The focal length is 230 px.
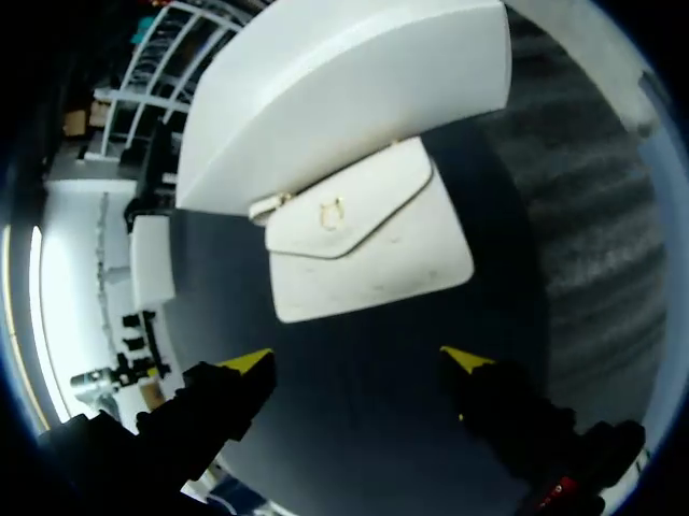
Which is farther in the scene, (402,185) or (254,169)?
(254,169)

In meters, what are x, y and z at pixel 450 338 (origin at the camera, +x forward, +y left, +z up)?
(0.211, -0.096, -0.071)

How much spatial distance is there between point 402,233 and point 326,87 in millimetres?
133

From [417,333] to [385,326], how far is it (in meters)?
0.036

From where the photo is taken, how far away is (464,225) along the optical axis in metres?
0.200

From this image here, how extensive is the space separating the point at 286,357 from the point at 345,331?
0.417 ft

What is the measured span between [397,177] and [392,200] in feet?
0.063

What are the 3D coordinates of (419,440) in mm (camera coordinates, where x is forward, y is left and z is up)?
(227, -83, -225)

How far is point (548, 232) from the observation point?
0.514 ft

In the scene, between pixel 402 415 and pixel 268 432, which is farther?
pixel 268 432

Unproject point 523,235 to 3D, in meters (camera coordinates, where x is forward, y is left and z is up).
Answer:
(0.170, -0.157, 0.030)

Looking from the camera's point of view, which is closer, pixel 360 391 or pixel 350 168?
pixel 350 168

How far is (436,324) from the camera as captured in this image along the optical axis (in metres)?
0.218

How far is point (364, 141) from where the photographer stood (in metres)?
0.222

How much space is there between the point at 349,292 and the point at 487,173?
0.176m

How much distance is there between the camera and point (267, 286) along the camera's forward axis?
1.111 ft

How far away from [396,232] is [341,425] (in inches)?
11.52

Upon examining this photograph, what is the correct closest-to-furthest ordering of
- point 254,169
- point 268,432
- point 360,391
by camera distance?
point 254,169 < point 360,391 < point 268,432

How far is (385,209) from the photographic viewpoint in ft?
0.565

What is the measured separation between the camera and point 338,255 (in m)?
0.194

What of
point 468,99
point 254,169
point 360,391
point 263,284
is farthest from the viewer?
point 263,284

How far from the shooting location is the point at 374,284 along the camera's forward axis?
18.7cm

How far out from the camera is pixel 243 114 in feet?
0.929
